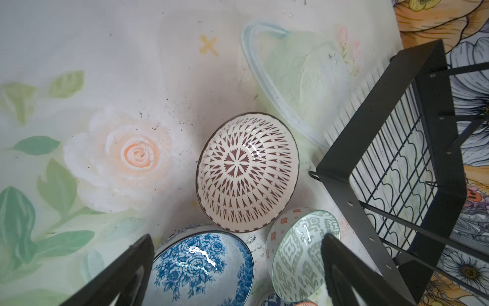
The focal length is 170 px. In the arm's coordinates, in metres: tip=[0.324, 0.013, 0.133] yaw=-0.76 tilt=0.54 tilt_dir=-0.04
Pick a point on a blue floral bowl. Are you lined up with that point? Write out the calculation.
Blue floral bowl: pixel (202, 270)
Spot straight below the gripper: (204, 197)
Gap right in the picture ≈ 0.007 m
Gap up in the picture ≈ -0.106 m
Picture right, in the arm's axes = (cos(yaw), sin(yaw)) = (cos(-0.76), sin(-0.76)) = (0.725, -0.689)
Picture up, in the arm's axes = (-sin(yaw), cos(yaw)) = (0.689, 0.725)
Move = gap right × picture right + gap up × picture up = 0.007 × (0.725, -0.689) + (-0.106) × (0.689, 0.725) = (-0.068, -0.082) m
Goal = tip + move = (0.324, 0.013) + (-0.068, -0.082) = (0.256, -0.069) m
Length of the move = √((-0.068)² + (-0.082)²) = 0.107 m
Lined up (within 0.02 m)? 0.107 ≥ 0.02, so no
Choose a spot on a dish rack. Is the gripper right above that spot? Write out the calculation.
Dish rack: pixel (393, 157)
Spot straight below the gripper: (204, 197)
Gap right in the picture ≈ 0.391 m
Gap up in the picture ≈ 0.003 m
Picture right, in the arm's axes = (cos(yaw), sin(yaw)) = (cos(-0.76), sin(-0.76)) = (0.725, -0.689)
Picture up, in the arm's axes = (-sin(yaw), cos(yaw)) = (0.689, 0.725)
Move = gap right × picture right + gap up × picture up = 0.391 × (0.725, -0.689) + 0.003 × (0.689, 0.725) = (0.286, -0.267) m
Goal = tip + move = (0.324, 0.013) + (0.286, -0.267) = (0.610, -0.254) m
Length of the move = √(0.286² + (-0.267)²) = 0.391 m
Lined up (within 0.02 m)? 0.391 ≥ 0.02, so no
